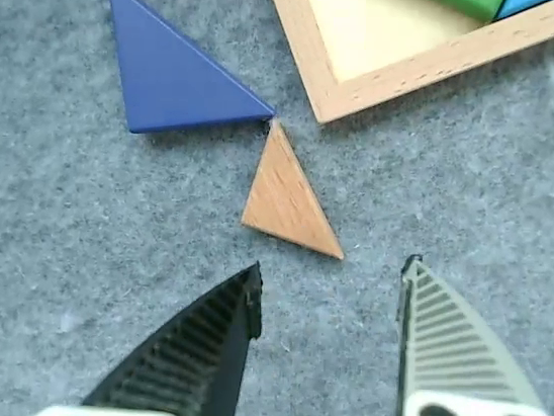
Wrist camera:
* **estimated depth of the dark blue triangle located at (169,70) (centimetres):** 14.2
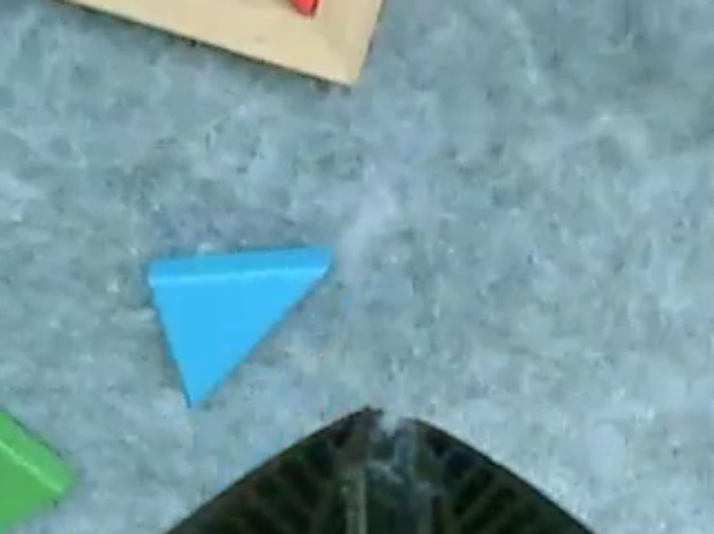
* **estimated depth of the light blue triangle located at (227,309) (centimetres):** 19.1
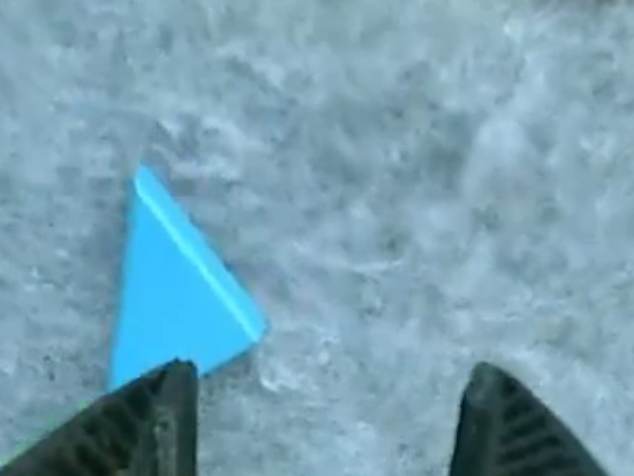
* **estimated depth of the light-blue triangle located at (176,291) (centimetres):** 13.7
